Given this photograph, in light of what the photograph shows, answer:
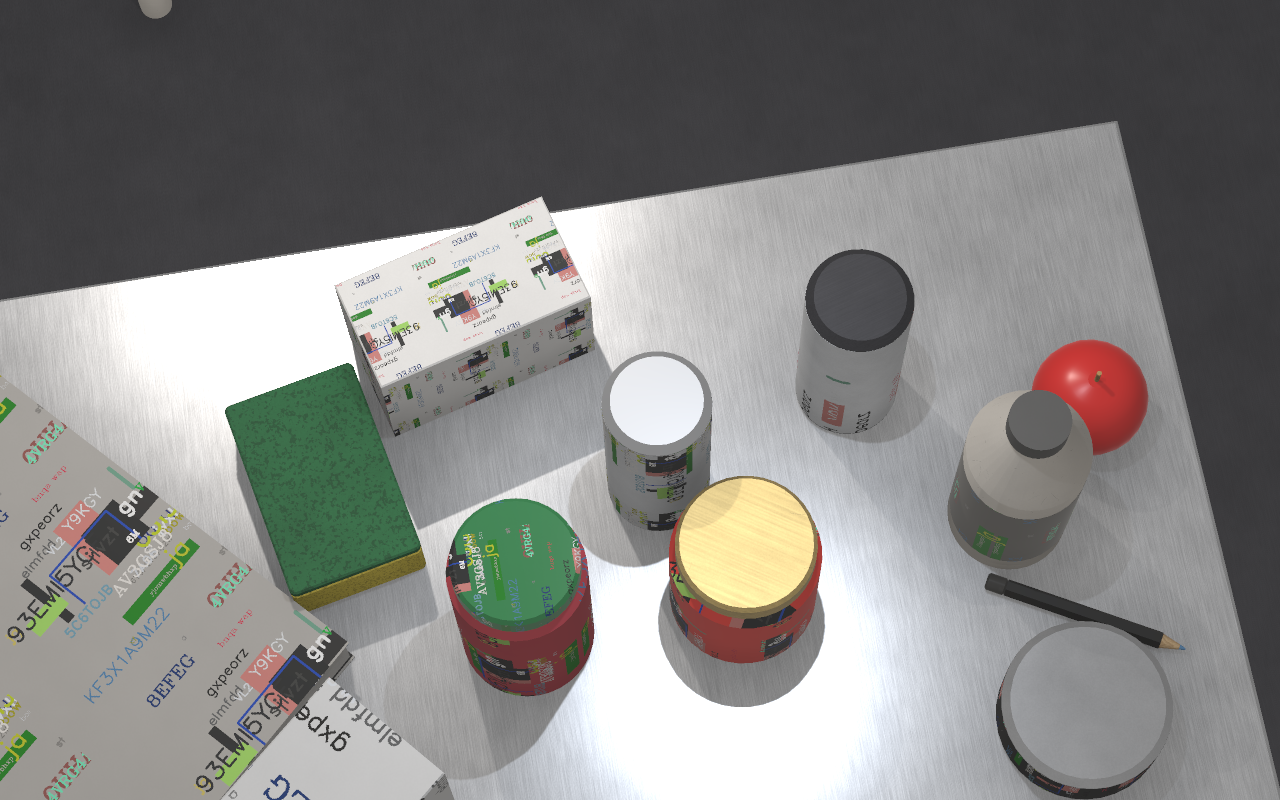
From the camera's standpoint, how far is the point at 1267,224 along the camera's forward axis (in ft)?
8.216

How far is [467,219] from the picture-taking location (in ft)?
8.252

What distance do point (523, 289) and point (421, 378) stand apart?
6.8cm

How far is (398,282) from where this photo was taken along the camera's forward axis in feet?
4.843

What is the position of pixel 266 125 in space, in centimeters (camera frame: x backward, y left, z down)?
(-254.6, 32.6, -23.9)

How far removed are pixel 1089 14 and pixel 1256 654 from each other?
1.931ft

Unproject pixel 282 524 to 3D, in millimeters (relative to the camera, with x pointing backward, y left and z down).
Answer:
(-1477, 181, 63)

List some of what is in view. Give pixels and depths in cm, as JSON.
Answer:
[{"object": "box", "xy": [468, 316], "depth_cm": 147.0}]

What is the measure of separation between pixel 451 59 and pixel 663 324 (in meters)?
1.062

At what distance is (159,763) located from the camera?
1.447 meters

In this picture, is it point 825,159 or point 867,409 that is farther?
point 825,159

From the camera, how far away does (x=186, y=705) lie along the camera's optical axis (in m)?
1.457

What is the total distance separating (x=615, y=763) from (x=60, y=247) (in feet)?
3.897

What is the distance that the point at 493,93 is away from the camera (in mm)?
2554

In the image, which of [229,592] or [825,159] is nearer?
[229,592]

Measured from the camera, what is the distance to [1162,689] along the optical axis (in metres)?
1.447

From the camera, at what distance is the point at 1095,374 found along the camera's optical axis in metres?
1.480
